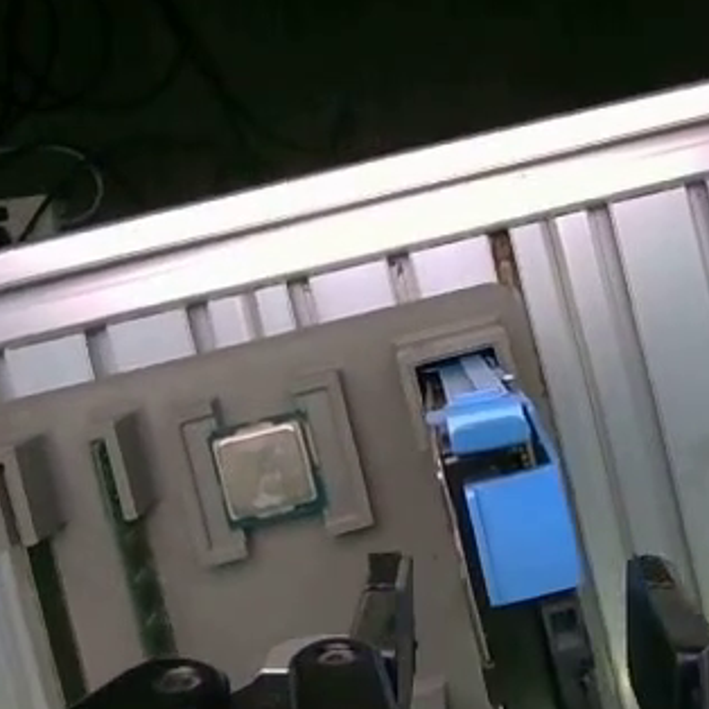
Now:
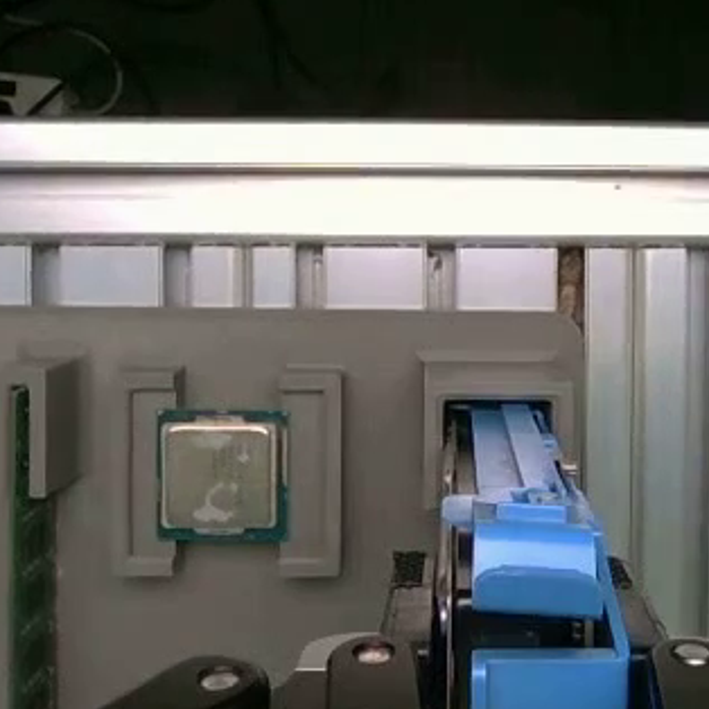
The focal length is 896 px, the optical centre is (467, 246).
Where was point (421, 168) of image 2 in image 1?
[365, 199]
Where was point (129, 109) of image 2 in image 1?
[120, 206]
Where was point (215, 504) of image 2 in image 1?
[267, 492]
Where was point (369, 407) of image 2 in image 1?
[369, 392]
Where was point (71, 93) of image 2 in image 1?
[59, 204]
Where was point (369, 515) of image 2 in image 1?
[390, 475]
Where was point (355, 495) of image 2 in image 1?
[376, 462]
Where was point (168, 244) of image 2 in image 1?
[188, 306]
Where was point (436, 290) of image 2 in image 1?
[403, 289]
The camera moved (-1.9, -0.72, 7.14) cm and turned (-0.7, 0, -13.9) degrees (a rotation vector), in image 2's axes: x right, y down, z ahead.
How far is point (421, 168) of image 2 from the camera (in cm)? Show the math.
Match in image 1: (365, 199)
Lens distortion: small
With the camera's turn undone = (365, 199) rotated by (0.7, 0, 13.9) degrees = (381, 165)
Shift in x = 381 - 421 = -40 px
Pixels from centre = 381 - 467 = -86 px
Depth = (focal length * move right - pixels from centre * move ahead) / shift = (896 * (-1.9) - (-86) * 7.14) / (-40) = (-1702.4 - (-614.04)) / (-40) = -1088.36 / (-40) = 27.2 cm
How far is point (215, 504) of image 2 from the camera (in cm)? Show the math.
Match in image 1: (267, 492)
Lens distortion: small
With the camera's turn undone = (267, 492) rotated by (0.7, 0, 13.9) degrees = (216, 425)
Shift in y = 425 - 504 = -79 px
Pixels from centre = 425 - 246 = 179 px
Depth = (focal length * move down - pixels from centre * move ahead) / shift = (896 * (-0.72) - 179 * 7.14) / (-79) = (-645.12 - 1278.06) / (-79) = -1923.18 / (-79) = 24.3 cm
